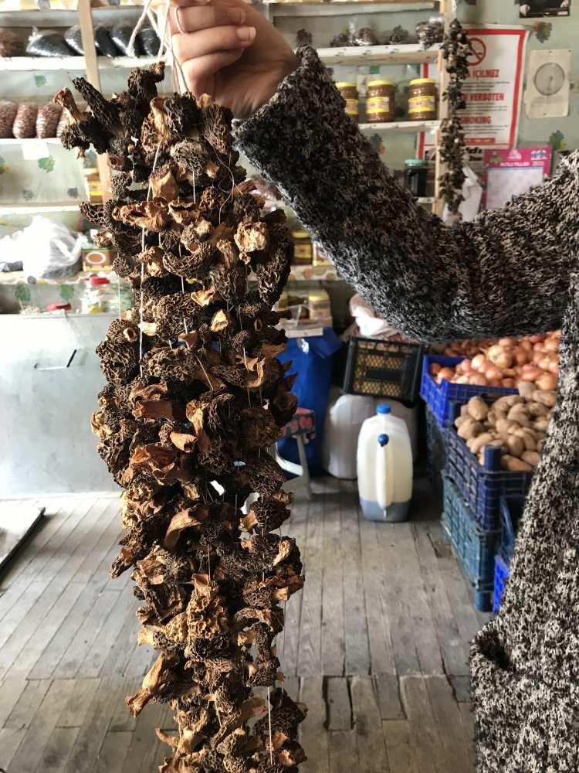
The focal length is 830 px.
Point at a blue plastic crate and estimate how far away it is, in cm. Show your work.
Location: (470, 544)
Edges: (445, 475), (490, 607)
Size in the image = sqrt((490 - 445)^2 + (607 - 475)^2) = 139 px
Real size: about 35.4 cm
Distance = focal length * real size / size in the image = 830 * 35.4 / 139 = 211.4 cm
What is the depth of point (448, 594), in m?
2.131
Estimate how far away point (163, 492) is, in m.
1.080
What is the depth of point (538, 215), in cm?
108.8
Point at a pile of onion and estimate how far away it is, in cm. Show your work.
Location: (509, 364)
Edges: (431, 375), (558, 356)
Size in the image = sqrt((558 - 431)^2 + (375 - 356)^2) = 128 px
Real size: about 37.1 cm
Distance = focal length * real size / size in the image = 830 * 37.1 / 128 = 240.6 cm
